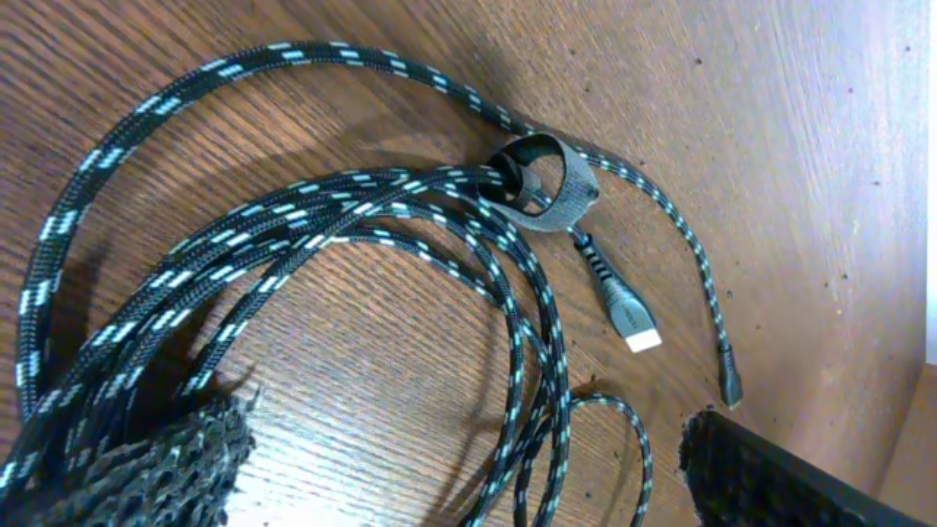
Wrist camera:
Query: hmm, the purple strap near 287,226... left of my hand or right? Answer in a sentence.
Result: No purple strap in view, so I can't say.
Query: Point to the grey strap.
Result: 545,180
